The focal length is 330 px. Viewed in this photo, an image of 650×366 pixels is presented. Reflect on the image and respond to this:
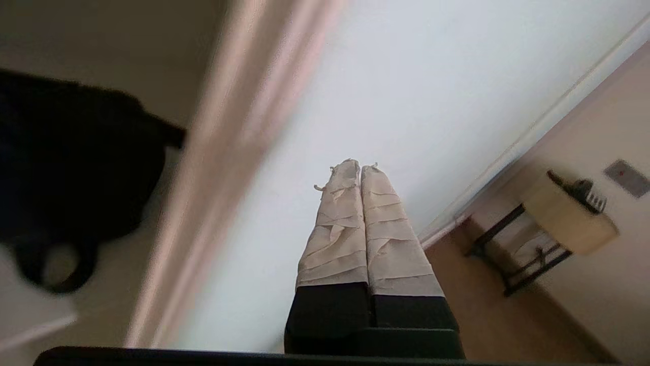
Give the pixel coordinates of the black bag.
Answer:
[71,168]

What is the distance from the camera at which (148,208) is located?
0.487m
